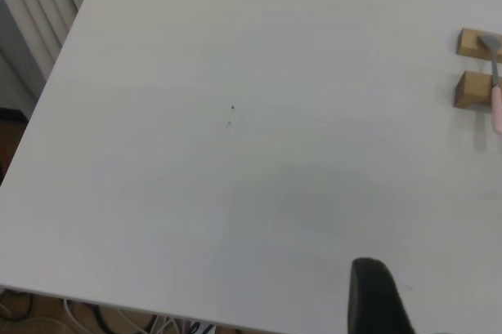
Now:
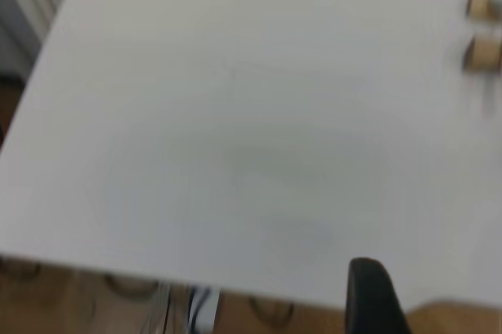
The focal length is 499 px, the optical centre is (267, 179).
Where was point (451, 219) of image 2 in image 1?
[447, 251]
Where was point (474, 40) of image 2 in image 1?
[465, 76]
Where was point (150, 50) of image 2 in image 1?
[148, 86]
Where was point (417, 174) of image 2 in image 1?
[412, 206]
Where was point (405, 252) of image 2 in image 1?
[401, 285]
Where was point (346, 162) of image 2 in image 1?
[341, 195]
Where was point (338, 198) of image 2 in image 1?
[333, 230]
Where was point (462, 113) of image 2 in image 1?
[455, 147]
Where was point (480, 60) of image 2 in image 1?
[470, 97]
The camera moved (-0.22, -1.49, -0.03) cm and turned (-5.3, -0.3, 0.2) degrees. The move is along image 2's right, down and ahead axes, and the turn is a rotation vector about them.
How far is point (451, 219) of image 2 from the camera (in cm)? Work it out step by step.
In image 1: (447, 251)
Lens distortion: small
With the camera's turn undone = (447, 251) rotated by (5.3, 0.3, -0.2) degrees = (449, 204)
Shift in y = 204 - 219 = -15 px
Pixels from centre = 204 - 179 = 25 px
Depth = (focal length * move down - pixels from centre * move ahead) / shift = (499 * (-1.49) - 25 * (-0.03)) / (-15) = (-743.51 - (-0.75)) / (-15) = -742.76 / (-15) = 49.5 cm
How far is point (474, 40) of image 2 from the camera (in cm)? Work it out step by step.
In image 1: (465, 76)
Lens distortion: small
With the camera's turn undone = (465, 76) rotated by (5.3, 0.3, -0.2) degrees = (472, 26)
Shift in y = 26 - 40 = -14 px
Pixels from centre = 26 - 179 = -153 px
Depth = (focal length * move down - pixels from centre * move ahead) / shift = (499 * (-1.49) - (-153) * (-0.03)) / (-14) = (-743.51 - 4.59) / (-14) = -748.1 / (-14) = 53.4 cm
